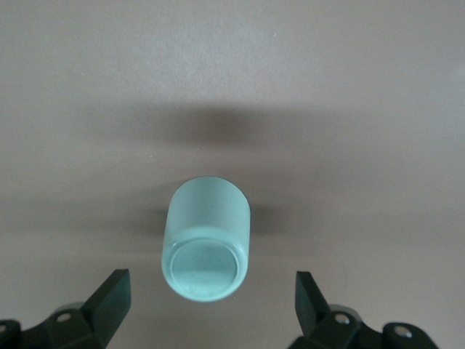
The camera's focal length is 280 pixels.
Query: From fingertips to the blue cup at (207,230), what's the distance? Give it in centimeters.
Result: 3
